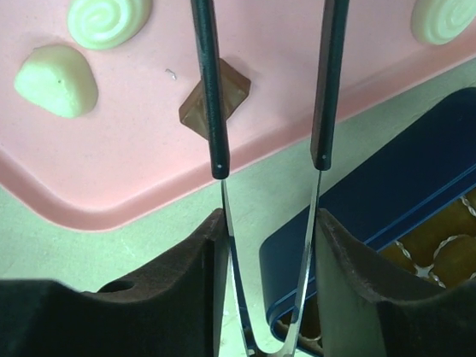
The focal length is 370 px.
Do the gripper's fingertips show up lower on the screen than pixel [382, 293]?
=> No.
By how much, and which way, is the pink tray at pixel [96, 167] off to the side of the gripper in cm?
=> The side-to-side move that centers the gripper on the pink tray is 9.8 centimetres left.
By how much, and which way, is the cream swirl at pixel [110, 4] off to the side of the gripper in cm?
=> The side-to-side move that centers the gripper on the cream swirl at pixel [110, 4] is 6.4 centimetres left.
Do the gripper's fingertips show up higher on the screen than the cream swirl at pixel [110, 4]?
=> No.
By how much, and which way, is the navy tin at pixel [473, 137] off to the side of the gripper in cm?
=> The side-to-side move that centers the gripper on the navy tin at pixel [473, 137] is 9.7 centimetres right.
